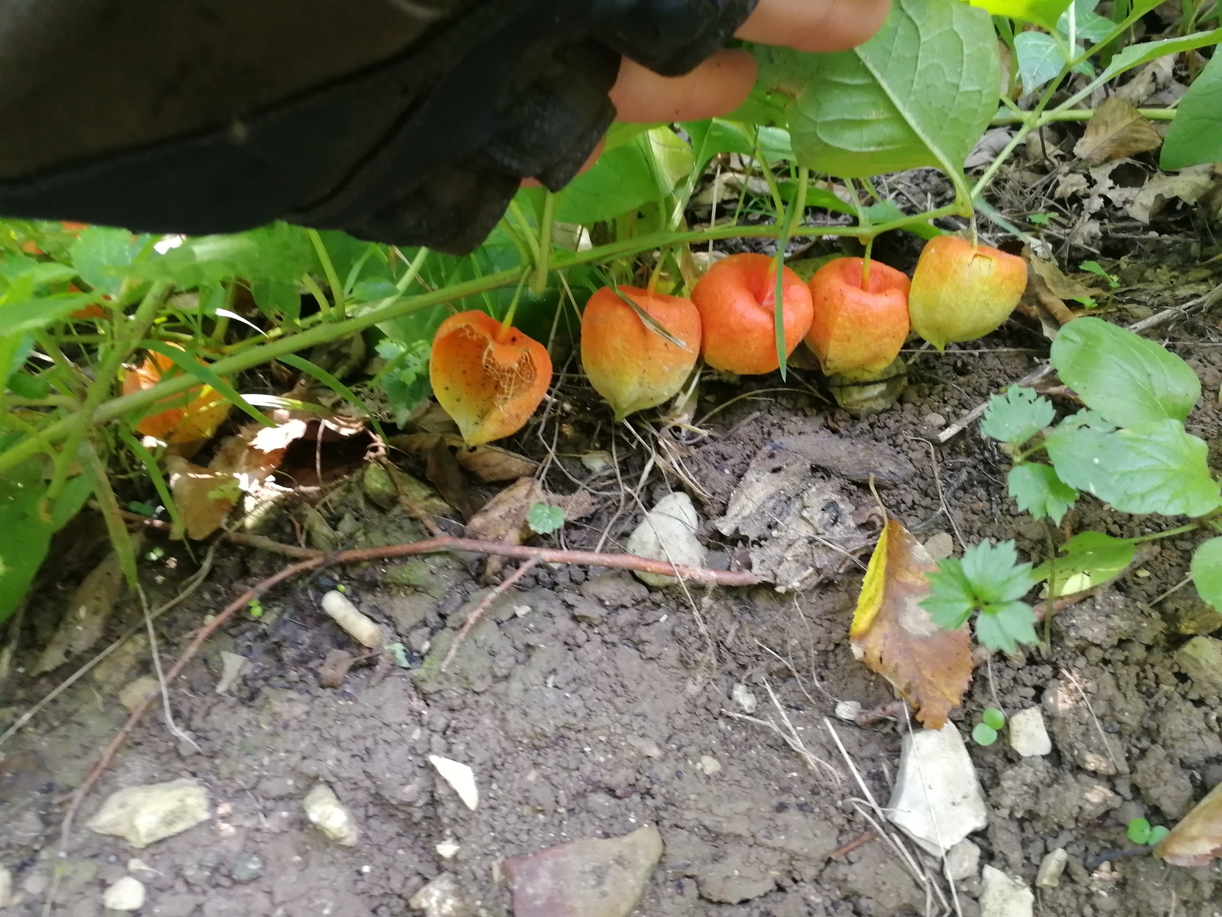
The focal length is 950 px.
Based on this photo, what's the distance between the white stone at pixel (937, 790) and the green leaf at pixel (1123, 373)? Answer: 14.1 cm
For this image, is the green leaf at pixel (1123, 373) less than 10 cm away from the camera? (Y/N) Answer: N.
How far away does the spot at (102, 667) sit from the point where this was shot? Answer: It's roughly 29.8 cm from the lens.
How far off is the white stone at pixel (937, 790) from whoever took this picture? Answer: About 27.4 cm.
Give an estimate of the distance between the orange physalis fruit at pixel (487, 375) and the brown dead leaf at pixel (908, 630). Answer: Best guess: 16.1 cm.
Could you work out the distance between the spot at (1004, 141) and the spot at (102, 667)? Answer: My estimate is 42.1 cm.
Please report the distance between the lens and the brown dead leaf at pixel (908, 630). Answer: Somewhere near 29.2 cm.
